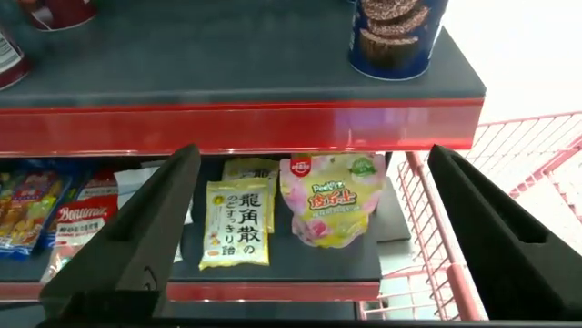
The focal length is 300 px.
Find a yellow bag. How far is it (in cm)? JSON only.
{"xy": [235, 245], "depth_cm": 57.6}
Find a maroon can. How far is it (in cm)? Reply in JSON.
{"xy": [53, 15], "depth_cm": 30.1}
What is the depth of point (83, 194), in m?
0.648
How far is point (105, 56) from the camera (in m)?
0.273
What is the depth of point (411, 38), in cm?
20.6
